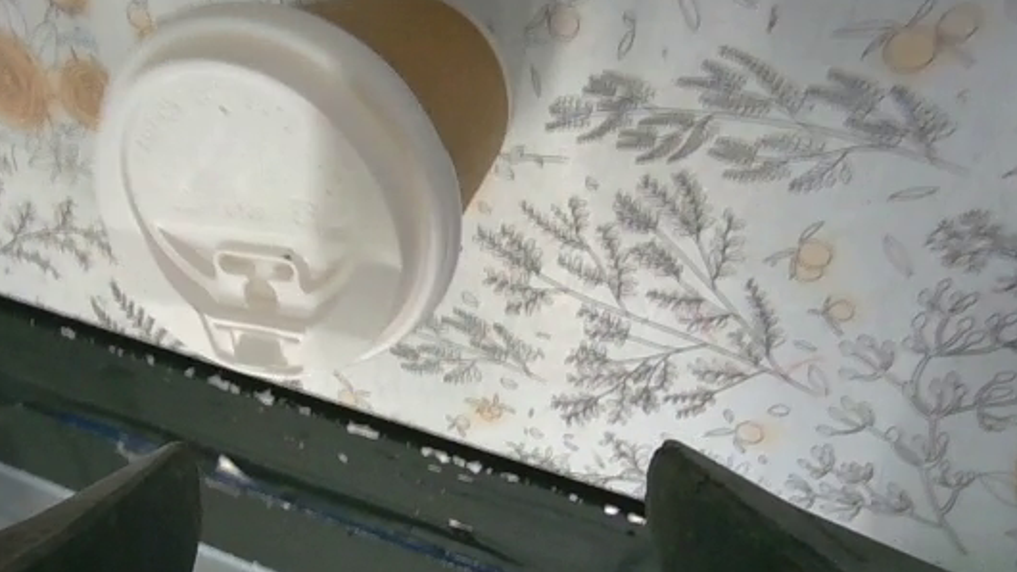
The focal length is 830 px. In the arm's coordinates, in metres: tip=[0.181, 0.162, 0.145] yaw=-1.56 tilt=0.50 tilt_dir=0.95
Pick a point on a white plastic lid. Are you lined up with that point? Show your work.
White plastic lid: pixel (279, 202)
Going straight down, the gripper lands at: (609, 178)
Error right in the image ≈ -0.051 m
Error up in the image ≈ 0.026 m, after correcting for the viewing angle (in raw pixels, the point is below the landing spot)
Image right, in the arm's axes = (cos(yaw), sin(yaw)) = (cos(-1.56), sin(-1.56)) = (0.011, -1.000)
Image up, in the arm's axes = (-sin(yaw), cos(yaw)) = (1.000, 0.011)
Move = error right × image right + error up × image up = -0.051 × (0.011, -1.000) + 0.026 × (1.000, 0.011) = (0.025, 0.051) m
New position = tip + move = (0.181, 0.162) + (0.025, 0.051) = (0.206, 0.213) m
Distance to move = √(0.025² + 0.051²) = 0.057 m
Lined up (within 0.02 m)? 0.057 ≥ 0.02, so no
